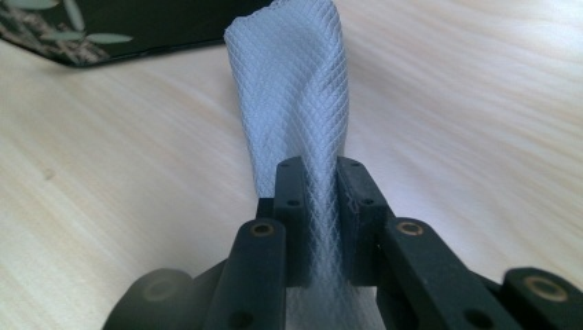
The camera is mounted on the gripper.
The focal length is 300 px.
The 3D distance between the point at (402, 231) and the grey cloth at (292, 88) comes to 6.5 cm.
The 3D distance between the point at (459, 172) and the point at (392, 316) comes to 9.6 cm.
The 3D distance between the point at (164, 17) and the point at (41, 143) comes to 9.4 cm.
